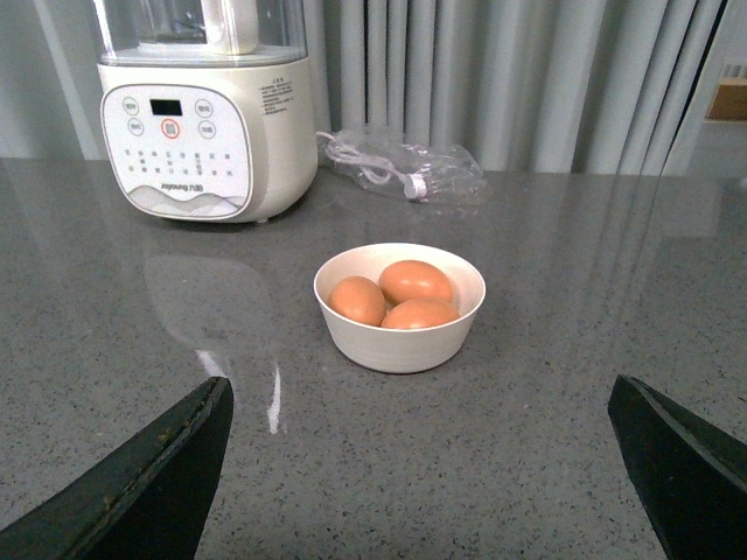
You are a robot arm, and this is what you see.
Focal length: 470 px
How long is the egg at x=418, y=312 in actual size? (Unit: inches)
Roughly 1.8 inches.
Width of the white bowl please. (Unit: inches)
Best guess: 4.3 inches.
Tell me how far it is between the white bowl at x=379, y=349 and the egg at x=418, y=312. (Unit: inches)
Approximately 1.3 inches.
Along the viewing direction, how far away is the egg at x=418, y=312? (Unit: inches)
11.7 inches.
